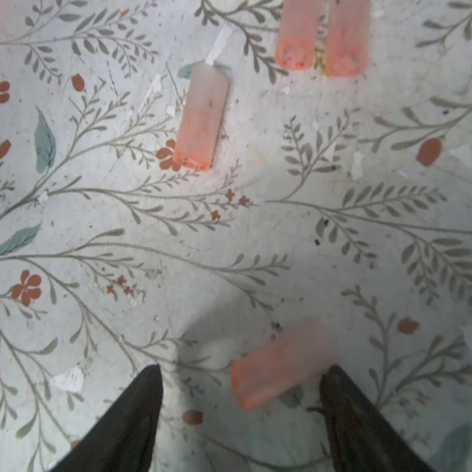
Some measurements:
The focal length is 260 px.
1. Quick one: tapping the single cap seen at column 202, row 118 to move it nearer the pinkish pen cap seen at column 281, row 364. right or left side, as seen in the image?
Left
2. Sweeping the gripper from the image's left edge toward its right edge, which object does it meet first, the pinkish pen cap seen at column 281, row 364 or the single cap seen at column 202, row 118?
The single cap
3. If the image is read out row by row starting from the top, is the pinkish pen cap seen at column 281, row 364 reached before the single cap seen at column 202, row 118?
No
